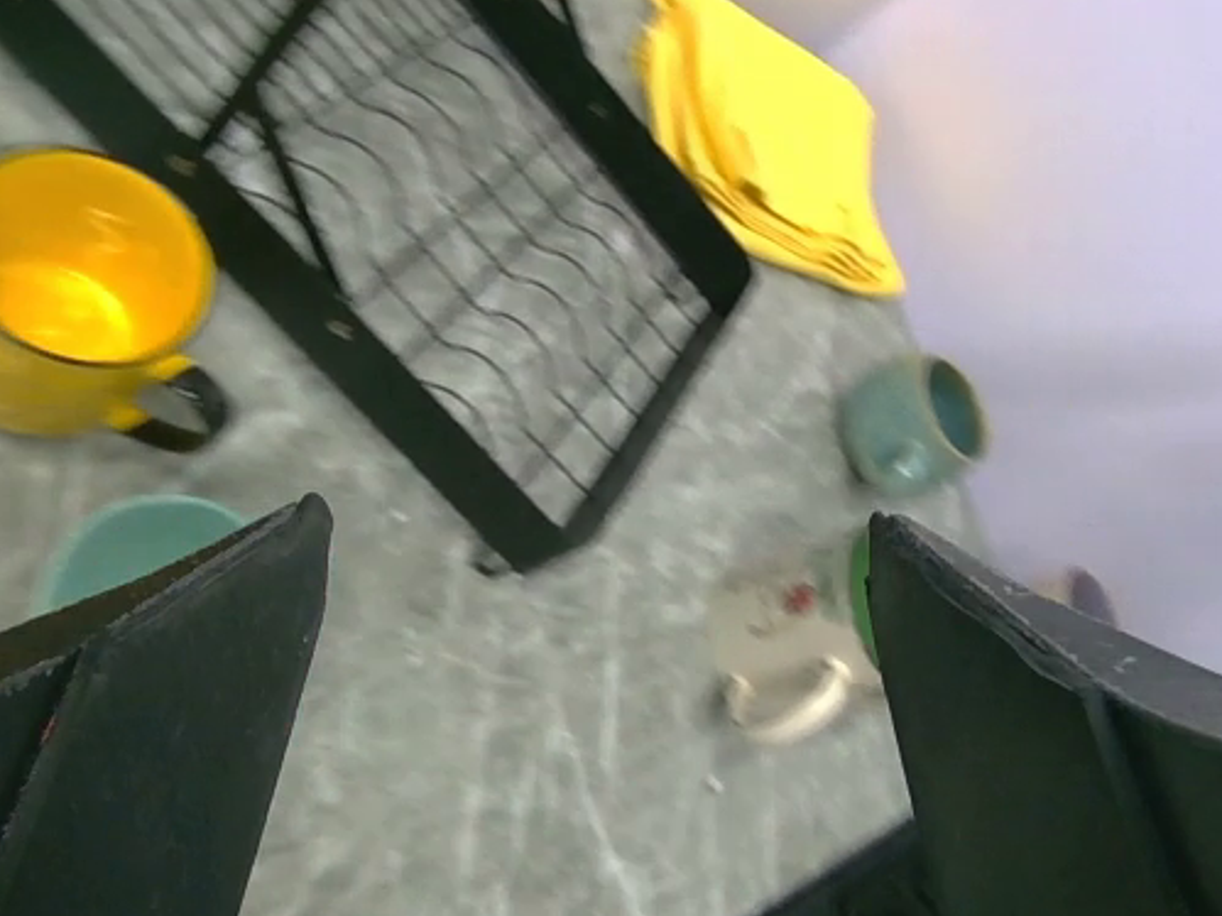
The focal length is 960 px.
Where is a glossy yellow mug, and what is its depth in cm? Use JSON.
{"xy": [74, 275], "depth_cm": 39.6}
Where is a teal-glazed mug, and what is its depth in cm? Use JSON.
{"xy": [143, 532], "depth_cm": 35.7}
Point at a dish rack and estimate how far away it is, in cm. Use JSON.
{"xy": [258, 6], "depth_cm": 53.3}
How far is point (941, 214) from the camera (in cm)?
93.4
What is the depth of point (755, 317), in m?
0.755
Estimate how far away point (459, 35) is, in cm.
61.9
